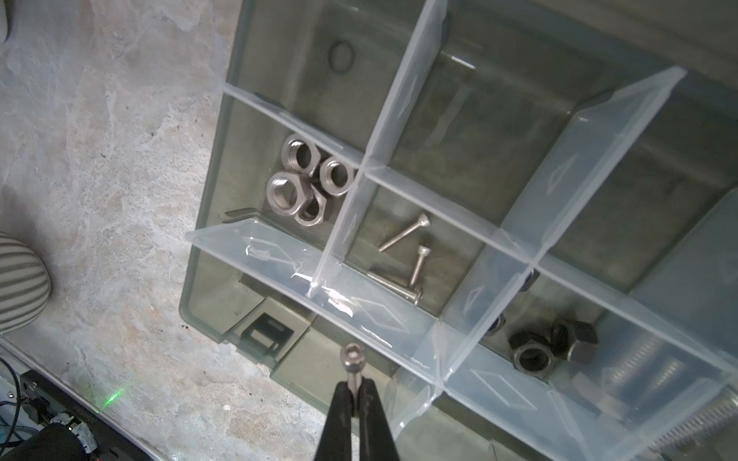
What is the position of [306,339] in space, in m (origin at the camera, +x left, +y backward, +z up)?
(0.038, -0.196, -0.065)

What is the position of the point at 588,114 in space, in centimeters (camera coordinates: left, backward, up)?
(-10.2, -11.3, 5.5)

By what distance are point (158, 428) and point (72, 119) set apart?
1.004ft

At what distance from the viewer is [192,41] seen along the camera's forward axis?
17.0cm

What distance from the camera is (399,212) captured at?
0.525 feet

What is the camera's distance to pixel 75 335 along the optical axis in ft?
0.969

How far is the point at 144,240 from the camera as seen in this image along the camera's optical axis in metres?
0.228

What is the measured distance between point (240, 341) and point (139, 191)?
0.503 feet

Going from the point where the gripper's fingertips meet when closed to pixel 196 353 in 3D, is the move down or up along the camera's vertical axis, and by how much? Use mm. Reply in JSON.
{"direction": "down", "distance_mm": 43}

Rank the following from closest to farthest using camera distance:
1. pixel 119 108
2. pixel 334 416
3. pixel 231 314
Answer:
pixel 334 416, pixel 231 314, pixel 119 108

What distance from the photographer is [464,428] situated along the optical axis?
0.186 m

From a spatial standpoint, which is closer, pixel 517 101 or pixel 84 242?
pixel 517 101

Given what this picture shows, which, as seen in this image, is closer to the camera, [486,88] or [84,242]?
[486,88]

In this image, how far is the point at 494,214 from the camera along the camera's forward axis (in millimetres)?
145

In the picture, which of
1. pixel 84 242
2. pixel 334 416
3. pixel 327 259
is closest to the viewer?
pixel 334 416

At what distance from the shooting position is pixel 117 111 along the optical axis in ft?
0.659

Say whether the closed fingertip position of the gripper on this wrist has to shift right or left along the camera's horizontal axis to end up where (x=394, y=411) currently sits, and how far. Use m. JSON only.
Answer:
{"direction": "right", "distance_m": 0.025}

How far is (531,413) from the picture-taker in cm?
13.1

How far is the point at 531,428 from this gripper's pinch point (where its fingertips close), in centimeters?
9.6

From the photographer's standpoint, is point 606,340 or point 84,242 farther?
point 84,242

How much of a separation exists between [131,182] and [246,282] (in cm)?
12.5

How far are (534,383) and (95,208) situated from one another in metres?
0.368

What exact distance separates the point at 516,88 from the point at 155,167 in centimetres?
25.1

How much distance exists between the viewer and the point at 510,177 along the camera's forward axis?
138mm

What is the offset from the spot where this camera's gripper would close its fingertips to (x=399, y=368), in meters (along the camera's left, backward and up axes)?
(-0.033, -0.094, -0.032)

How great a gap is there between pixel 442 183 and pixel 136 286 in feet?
0.931

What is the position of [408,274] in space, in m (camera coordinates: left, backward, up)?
(-0.034, -0.170, -0.017)
